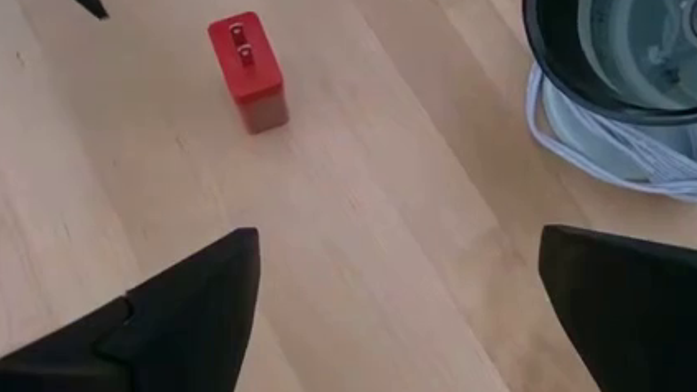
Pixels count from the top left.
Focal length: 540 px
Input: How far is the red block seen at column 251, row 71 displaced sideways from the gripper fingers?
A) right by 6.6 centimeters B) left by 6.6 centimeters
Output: B
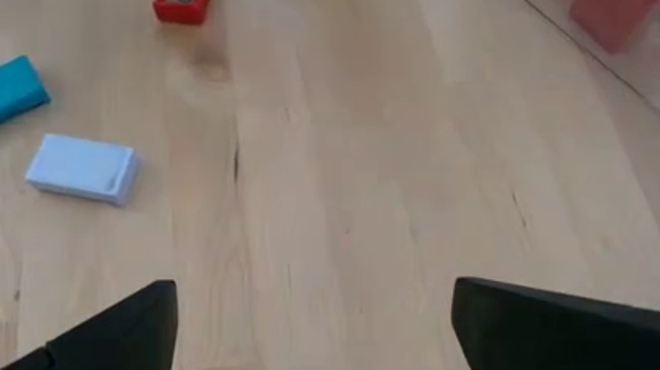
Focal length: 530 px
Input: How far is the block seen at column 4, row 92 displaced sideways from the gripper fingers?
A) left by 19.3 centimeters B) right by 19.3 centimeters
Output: A
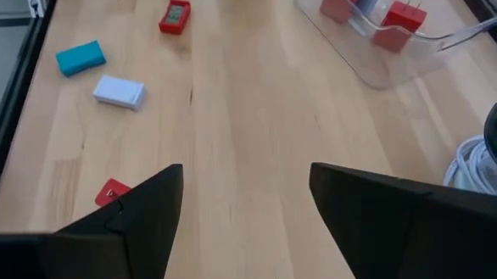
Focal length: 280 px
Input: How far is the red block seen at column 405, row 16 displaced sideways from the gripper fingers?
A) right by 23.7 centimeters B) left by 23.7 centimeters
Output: A
